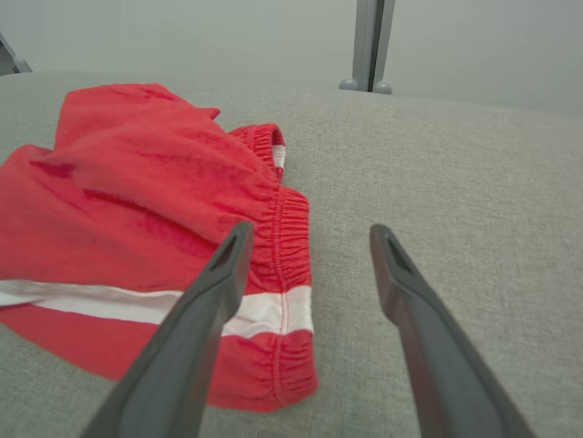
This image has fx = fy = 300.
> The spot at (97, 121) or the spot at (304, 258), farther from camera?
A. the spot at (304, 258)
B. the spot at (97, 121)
B
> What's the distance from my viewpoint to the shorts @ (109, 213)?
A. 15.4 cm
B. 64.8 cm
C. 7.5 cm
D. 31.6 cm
A
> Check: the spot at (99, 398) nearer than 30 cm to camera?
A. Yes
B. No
A
